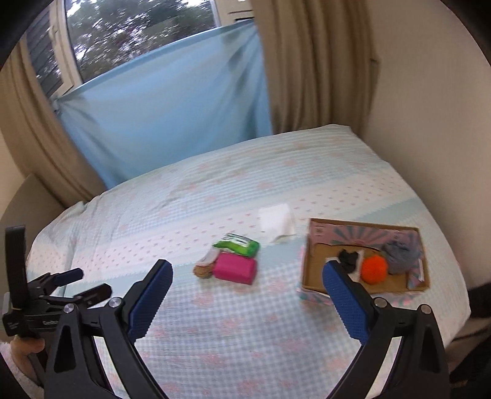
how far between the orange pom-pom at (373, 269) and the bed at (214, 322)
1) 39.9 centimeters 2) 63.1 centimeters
1
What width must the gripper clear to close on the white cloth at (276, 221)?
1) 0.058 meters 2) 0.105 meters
2
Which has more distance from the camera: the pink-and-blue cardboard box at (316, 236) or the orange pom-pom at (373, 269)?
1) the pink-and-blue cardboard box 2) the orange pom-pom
1
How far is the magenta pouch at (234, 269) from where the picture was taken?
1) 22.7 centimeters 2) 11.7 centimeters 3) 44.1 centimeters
3
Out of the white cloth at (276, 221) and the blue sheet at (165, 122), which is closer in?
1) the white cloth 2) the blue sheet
1
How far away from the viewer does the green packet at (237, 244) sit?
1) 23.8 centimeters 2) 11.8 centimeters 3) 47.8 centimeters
3
